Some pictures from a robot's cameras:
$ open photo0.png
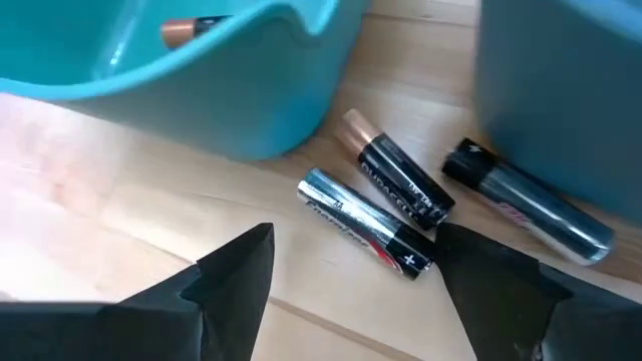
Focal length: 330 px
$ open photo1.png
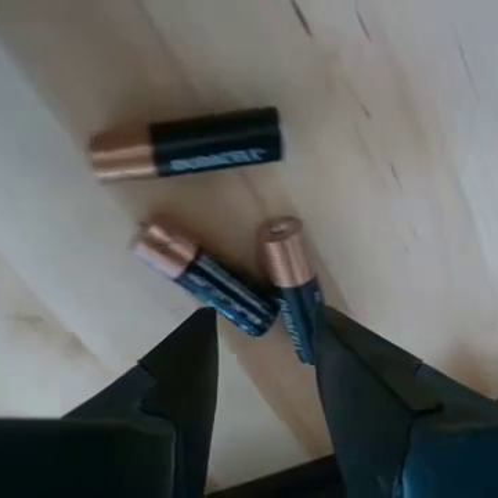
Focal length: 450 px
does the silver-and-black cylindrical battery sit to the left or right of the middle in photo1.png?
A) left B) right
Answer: A
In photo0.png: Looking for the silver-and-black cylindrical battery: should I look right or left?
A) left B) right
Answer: B
